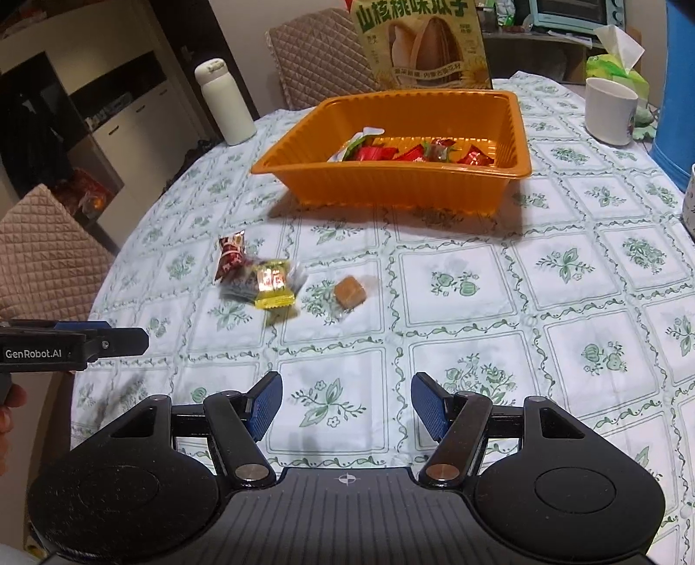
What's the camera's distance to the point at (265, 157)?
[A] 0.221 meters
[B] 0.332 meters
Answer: [B]
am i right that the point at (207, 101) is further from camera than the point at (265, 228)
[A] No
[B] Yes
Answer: [B]
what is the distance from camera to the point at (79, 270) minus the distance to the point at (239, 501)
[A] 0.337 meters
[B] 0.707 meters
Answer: [B]
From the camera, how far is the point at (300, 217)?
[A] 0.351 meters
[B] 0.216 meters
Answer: [A]
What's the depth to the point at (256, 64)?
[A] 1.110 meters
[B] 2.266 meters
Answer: [A]
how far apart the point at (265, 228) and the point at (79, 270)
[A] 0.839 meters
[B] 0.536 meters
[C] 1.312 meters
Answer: [A]
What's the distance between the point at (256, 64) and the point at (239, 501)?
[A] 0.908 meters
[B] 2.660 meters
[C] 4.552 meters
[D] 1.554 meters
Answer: [D]
